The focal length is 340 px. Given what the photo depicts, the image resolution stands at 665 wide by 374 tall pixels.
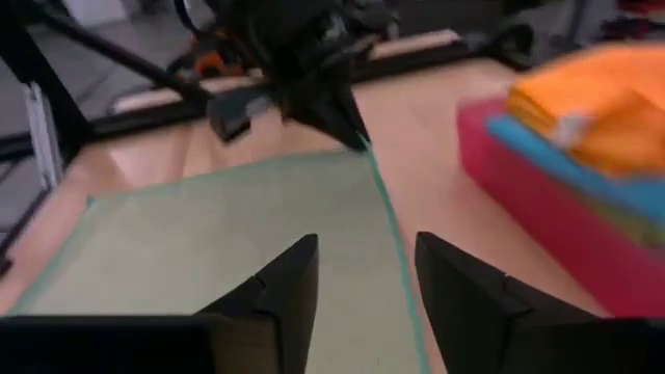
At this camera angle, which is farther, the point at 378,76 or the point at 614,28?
the point at 614,28

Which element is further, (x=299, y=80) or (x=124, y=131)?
(x=124, y=131)

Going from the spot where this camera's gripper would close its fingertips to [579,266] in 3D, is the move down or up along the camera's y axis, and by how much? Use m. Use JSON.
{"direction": "down", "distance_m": 0.039}

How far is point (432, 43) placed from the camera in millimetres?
666

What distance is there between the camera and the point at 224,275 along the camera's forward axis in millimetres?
305

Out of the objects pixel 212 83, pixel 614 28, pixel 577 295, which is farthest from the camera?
pixel 614 28

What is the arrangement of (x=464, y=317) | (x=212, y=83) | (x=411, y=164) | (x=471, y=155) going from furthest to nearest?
(x=212, y=83), (x=411, y=164), (x=471, y=155), (x=464, y=317)

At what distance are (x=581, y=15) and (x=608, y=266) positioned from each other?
10.260ft

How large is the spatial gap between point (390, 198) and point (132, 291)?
0.857 feet

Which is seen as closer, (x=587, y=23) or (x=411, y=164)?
(x=411, y=164)

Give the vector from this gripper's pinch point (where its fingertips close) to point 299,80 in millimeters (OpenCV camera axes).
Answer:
(-38, -106, 162)

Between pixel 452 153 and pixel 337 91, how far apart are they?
0.19 m

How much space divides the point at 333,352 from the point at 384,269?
8.2 cm

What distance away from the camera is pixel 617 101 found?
0.21 m

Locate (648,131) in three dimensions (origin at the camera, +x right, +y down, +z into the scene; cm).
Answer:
(18.4, -3.4, 19.5)

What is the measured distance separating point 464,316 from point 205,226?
330 millimetres

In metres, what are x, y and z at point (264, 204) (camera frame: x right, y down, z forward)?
(-0.077, 0.017, 0.376)

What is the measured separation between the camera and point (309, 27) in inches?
10.38

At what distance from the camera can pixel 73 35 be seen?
455 mm

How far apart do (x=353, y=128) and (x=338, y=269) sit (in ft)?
0.40

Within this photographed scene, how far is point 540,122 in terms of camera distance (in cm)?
26.2

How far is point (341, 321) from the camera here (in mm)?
257

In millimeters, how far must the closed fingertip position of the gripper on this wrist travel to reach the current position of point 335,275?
189

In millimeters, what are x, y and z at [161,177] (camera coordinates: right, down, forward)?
(-229, -16, 447)

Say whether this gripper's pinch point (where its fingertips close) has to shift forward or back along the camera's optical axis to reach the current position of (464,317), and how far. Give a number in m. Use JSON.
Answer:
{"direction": "back", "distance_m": 0.035}

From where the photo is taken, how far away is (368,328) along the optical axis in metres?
0.25

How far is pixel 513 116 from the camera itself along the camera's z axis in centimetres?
29.4
